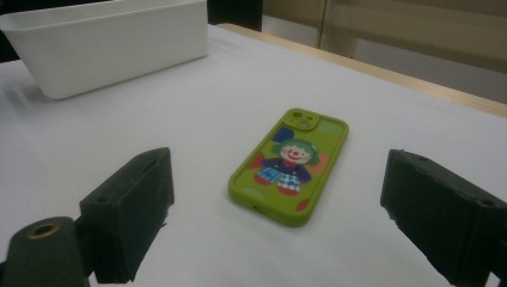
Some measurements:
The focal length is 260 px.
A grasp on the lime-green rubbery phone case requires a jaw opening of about 7 centimeters.
